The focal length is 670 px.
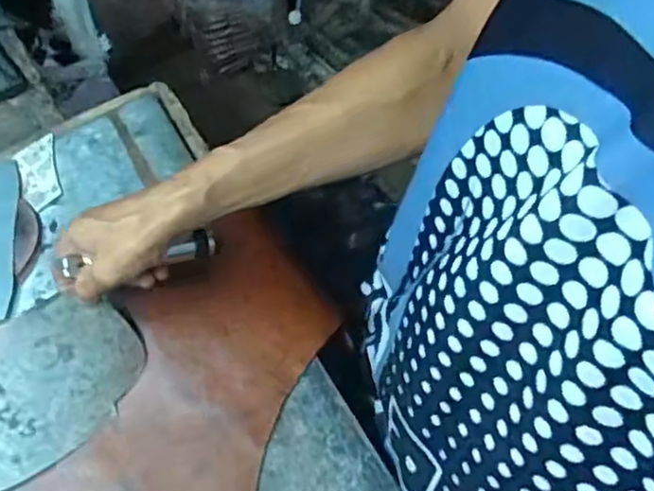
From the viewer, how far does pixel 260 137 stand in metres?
0.469

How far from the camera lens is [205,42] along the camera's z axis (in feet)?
5.816

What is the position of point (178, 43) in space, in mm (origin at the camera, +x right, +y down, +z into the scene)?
(-414, -564, 1788)

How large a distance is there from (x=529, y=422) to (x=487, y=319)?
0.049 meters

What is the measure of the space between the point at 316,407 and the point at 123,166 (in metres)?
0.292

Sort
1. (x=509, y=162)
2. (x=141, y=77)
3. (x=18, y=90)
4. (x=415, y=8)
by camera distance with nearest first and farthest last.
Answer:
(x=509, y=162)
(x=18, y=90)
(x=141, y=77)
(x=415, y=8)

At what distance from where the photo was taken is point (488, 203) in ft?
1.128

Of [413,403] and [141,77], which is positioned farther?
[141,77]

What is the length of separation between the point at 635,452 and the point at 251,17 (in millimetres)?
1722

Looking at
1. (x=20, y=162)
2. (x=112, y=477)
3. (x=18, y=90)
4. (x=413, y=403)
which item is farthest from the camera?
(x=18, y=90)

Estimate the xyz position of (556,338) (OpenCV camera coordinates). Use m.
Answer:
(0.098, 0.039, 0.314)

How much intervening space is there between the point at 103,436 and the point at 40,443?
0.047 metres

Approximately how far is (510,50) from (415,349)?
0.601ft

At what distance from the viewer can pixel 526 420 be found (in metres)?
0.337

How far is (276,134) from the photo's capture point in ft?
1.535

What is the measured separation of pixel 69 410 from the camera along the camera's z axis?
0.512m

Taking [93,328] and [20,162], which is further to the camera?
[20,162]

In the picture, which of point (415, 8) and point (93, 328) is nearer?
point (93, 328)

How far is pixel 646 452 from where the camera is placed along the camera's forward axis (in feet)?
0.955

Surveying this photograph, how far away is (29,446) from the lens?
0.497m

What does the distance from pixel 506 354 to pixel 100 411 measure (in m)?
0.324

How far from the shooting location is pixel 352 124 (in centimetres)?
46.1

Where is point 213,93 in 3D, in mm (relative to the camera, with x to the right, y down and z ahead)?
(-326, -437, 1864)
